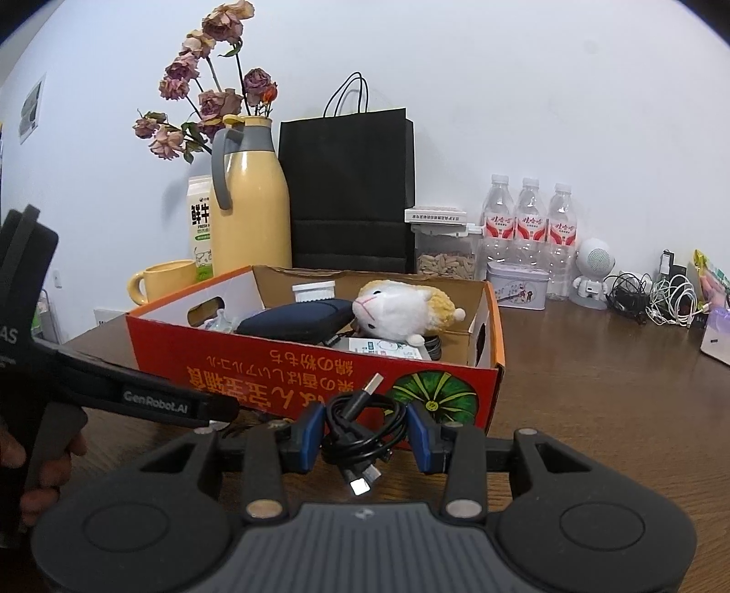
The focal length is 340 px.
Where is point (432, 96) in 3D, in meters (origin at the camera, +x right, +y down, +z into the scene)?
(0.134, -0.464, 0.553)

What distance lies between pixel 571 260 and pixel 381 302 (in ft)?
1.596

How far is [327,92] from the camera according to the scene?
0.599 metres

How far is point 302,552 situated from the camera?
0.045 metres

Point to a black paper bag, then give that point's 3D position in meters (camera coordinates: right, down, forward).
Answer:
(349, 191), at (-0.028, -0.243, 0.564)

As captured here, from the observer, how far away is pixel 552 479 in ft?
0.199

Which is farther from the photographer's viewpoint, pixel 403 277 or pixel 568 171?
pixel 568 171

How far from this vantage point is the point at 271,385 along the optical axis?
0.233 metres

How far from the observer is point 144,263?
0.897 meters

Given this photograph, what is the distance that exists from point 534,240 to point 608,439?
1.450 feet

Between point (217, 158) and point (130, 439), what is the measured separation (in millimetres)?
388

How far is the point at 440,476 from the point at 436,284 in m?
0.255

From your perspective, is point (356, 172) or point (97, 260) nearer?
point (356, 172)

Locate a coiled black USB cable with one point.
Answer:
(361,431)

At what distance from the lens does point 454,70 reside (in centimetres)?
51.8

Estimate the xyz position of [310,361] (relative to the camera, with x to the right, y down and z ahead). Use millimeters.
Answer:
(-35, 20, 213)

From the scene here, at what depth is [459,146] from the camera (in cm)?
58.0

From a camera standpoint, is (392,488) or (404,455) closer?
(392,488)

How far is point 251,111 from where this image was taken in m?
0.509
